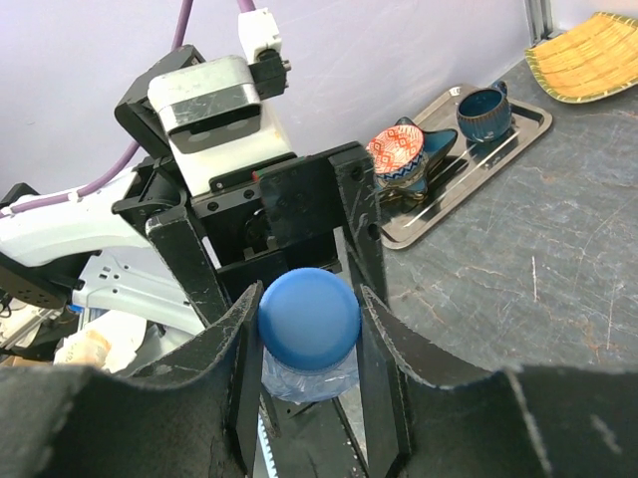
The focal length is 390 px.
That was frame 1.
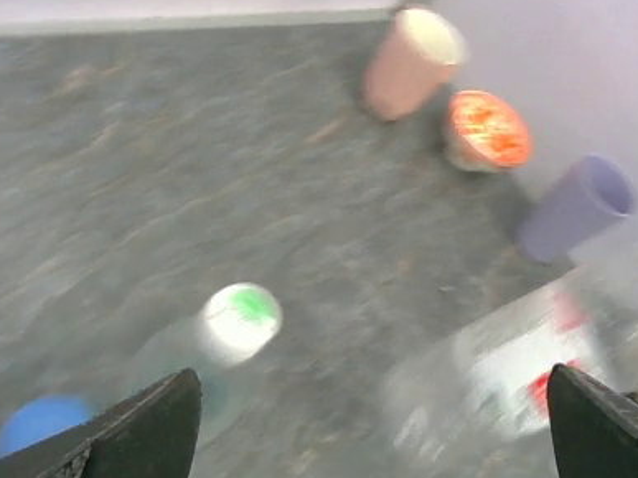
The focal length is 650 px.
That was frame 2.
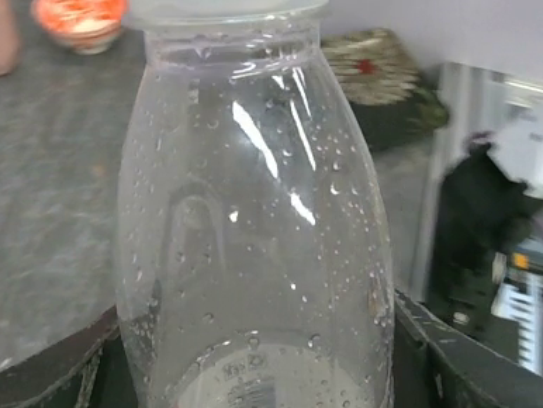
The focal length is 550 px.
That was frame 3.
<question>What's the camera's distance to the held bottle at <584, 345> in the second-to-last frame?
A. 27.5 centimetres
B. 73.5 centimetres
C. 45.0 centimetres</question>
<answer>A</answer>
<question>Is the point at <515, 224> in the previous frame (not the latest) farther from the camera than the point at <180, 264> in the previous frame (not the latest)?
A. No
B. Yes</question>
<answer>B</answer>
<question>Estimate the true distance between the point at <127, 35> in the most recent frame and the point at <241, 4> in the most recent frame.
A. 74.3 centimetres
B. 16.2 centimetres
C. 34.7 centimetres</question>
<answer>A</answer>
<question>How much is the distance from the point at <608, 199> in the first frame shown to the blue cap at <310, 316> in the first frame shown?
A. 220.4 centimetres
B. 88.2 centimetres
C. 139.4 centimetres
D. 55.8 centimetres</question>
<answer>D</answer>
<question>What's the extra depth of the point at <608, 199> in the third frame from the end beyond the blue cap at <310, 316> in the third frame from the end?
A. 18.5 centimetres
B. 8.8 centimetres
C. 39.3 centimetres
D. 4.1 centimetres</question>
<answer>C</answer>
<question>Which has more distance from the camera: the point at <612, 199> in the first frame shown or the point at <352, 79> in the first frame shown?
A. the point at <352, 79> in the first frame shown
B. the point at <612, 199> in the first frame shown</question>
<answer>A</answer>
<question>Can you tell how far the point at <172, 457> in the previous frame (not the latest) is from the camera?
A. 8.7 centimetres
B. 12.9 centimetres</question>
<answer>B</answer>
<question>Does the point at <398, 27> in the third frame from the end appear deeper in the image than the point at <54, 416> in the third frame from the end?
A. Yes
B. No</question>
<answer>A</answer>
